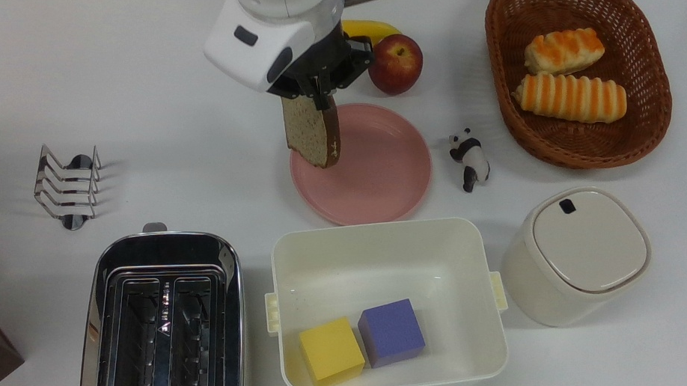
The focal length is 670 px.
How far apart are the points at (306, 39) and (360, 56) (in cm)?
12.8
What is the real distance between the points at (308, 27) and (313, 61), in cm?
6.8
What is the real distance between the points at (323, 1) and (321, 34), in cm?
3.8
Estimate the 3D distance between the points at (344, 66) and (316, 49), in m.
0.120
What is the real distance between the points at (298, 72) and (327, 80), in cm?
6.5
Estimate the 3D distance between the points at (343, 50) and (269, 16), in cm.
13.1
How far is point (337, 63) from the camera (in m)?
0.662
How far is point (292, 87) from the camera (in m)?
0.705
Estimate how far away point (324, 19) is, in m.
0.546
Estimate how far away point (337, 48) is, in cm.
61.5
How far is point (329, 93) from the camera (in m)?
0.714
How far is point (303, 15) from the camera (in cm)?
52.5
